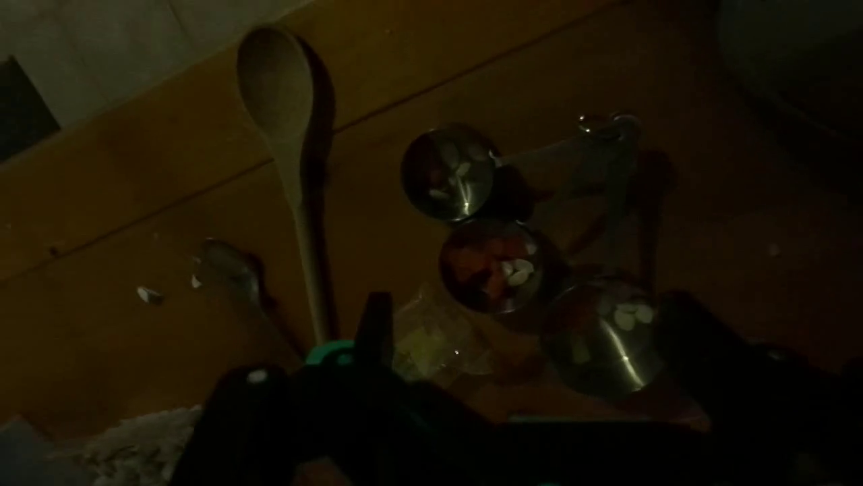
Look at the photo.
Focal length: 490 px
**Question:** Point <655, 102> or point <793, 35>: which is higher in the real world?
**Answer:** Point <793, 35>.

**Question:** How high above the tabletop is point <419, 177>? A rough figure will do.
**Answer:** About 2 cm.

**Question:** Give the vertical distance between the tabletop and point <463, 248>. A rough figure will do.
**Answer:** About 3 cm.

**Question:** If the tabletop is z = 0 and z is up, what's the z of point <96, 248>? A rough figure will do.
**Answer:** About 0 cm.

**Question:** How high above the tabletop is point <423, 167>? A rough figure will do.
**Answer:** About 2 cm.

